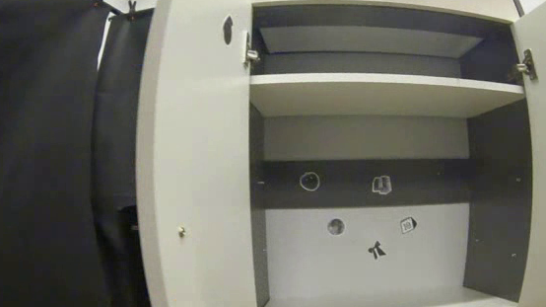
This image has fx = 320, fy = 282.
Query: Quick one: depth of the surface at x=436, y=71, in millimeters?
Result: 618 mm
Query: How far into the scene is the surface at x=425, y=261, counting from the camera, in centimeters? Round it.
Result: 58 cm
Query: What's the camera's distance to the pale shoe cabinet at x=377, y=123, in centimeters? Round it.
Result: 62 cm
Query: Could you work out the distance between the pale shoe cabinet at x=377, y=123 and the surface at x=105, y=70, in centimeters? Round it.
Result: 86 cm
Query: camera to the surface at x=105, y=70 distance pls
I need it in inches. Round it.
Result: 36 in
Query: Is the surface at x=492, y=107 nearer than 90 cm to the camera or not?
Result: yep
